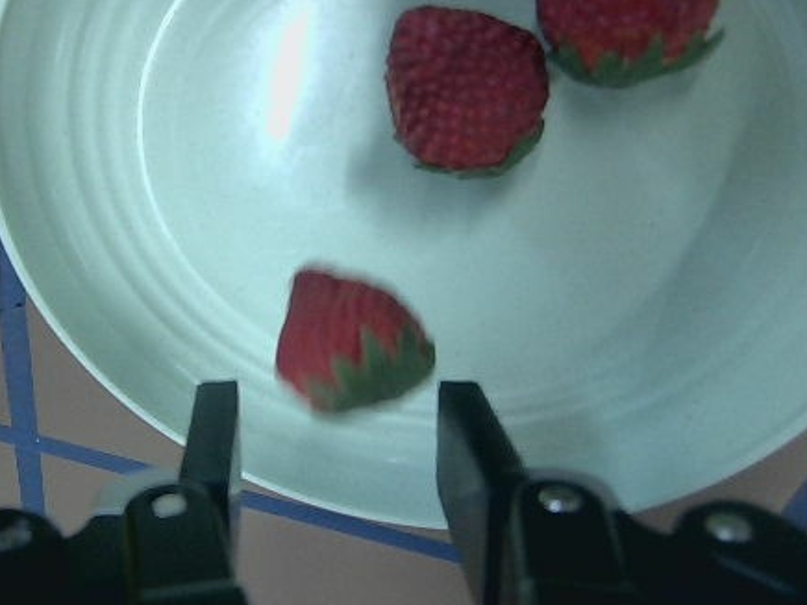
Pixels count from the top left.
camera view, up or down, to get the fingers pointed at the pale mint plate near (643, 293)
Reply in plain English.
Direction: up.

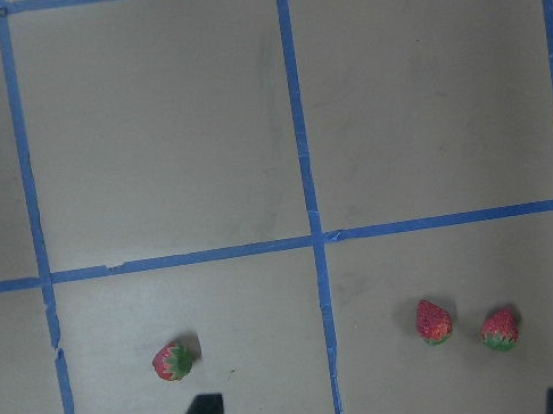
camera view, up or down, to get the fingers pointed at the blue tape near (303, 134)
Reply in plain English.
Direction: up.

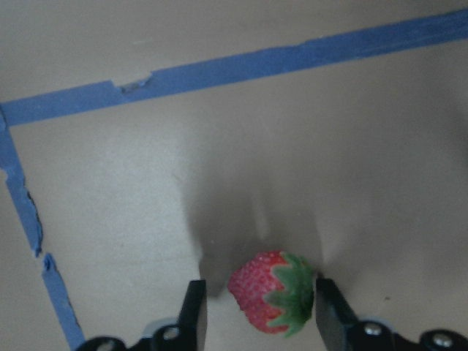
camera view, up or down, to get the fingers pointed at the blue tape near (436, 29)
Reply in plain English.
Direction: up.

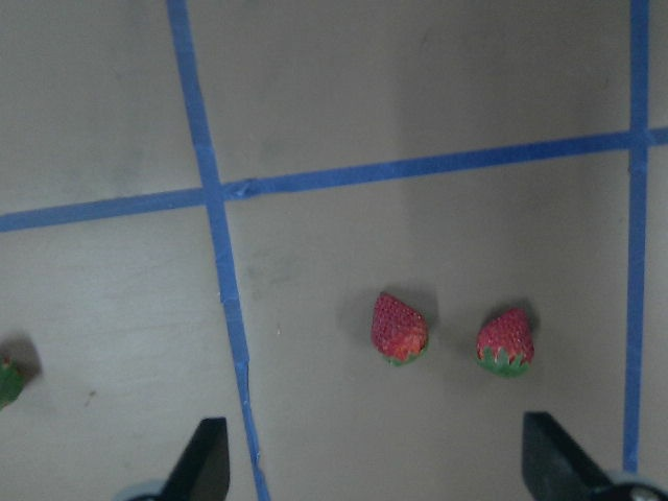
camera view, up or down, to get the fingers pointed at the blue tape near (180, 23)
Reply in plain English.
Direction: up.

